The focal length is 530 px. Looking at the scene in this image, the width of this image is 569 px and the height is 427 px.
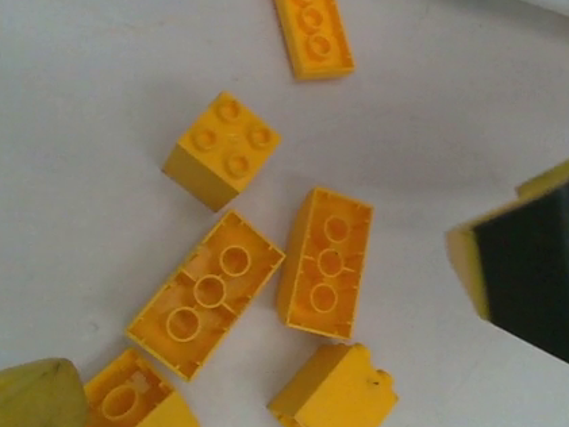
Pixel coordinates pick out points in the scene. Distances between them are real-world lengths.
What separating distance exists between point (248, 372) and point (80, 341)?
0.227ft

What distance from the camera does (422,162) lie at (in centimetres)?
29.7

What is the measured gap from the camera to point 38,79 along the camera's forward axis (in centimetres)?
23.1

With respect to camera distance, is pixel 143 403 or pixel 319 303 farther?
pixel 319 303

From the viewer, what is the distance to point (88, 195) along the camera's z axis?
0.229m

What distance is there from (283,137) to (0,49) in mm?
127

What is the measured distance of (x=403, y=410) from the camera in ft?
0.856

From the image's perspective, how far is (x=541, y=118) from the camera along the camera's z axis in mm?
342

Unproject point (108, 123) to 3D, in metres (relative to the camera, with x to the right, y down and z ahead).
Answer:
(-0.076, -0.039, 0.238)

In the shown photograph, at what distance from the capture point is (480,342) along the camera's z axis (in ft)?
0.939

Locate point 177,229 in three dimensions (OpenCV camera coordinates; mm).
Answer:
(-46, 7, 239)

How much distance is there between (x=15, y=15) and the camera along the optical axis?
0.232 m

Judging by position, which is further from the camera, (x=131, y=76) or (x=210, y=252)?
(x=131, y=76)

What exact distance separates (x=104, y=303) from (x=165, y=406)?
5.1 centimetres

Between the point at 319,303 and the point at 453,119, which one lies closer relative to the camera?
the point at 319,303

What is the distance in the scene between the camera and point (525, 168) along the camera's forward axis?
327 millimetres

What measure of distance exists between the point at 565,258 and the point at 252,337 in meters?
0.138
